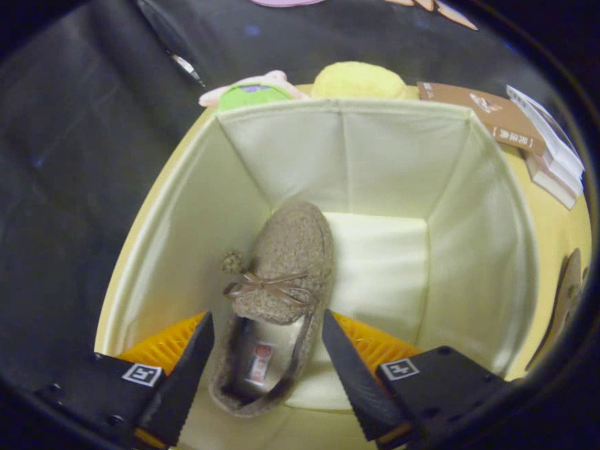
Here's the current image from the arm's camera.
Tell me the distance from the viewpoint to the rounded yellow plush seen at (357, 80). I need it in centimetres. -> approximately 27.0cm
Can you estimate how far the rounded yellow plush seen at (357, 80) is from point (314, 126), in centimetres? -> approximately 22.3cm
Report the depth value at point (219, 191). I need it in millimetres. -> approximately 170mm
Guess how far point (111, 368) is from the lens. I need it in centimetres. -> approximately 4.6cm
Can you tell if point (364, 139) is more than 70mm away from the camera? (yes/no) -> yes
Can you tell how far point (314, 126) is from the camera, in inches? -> approximately 6.0in
